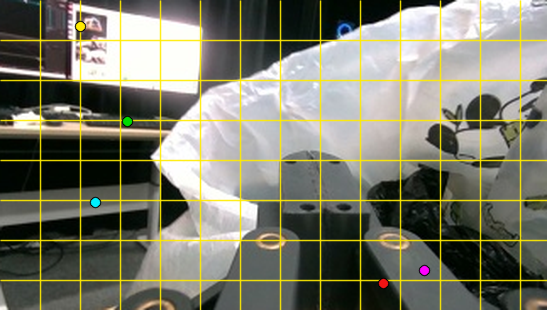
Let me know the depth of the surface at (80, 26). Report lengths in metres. 1.63 meters.
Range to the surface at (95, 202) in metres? 1.81 meters.
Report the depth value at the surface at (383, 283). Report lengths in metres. 0.06 meters.
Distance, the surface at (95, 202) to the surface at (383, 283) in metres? 1.98 meters.
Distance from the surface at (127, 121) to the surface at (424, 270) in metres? 1.72 meters.
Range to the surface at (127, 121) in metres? 1.63 meters.
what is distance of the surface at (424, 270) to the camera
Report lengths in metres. 0.06 meters.
